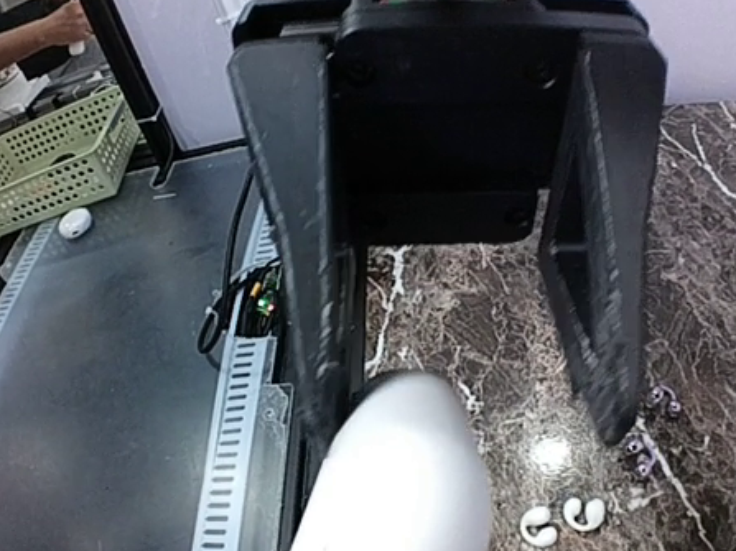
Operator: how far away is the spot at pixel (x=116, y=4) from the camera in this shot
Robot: Roughly 60.5 centimeters.
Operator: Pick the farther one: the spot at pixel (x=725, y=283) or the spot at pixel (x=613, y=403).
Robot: The spot at pixel (x=725, y=283).
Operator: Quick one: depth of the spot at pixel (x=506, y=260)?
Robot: Roughly 51.0 centimeters.
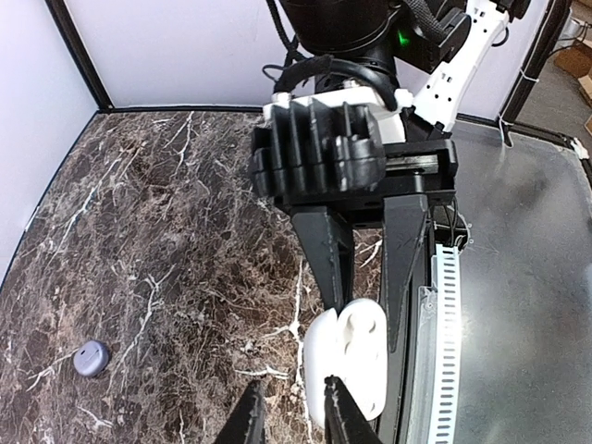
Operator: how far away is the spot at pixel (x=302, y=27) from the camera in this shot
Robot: Roughly 14.2 centimeters.
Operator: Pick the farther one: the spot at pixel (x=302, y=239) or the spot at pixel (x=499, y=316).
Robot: The spot at pixel (x=499, y=316).
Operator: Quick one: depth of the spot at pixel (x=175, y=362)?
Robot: Roughly 39.4 centimeters.
